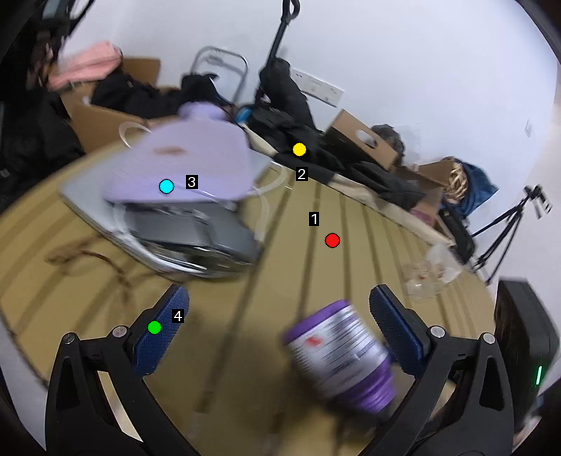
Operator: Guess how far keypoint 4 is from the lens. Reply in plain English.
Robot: Maybe 0.071 meters.
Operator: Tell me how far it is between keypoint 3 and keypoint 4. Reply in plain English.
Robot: Around 0.150 meters.
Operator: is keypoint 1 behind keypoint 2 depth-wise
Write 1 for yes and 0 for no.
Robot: 0
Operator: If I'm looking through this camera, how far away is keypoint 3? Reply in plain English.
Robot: Estimated at 0.185 meters.
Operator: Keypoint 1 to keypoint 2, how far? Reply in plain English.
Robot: I'd say 0.318 meters.
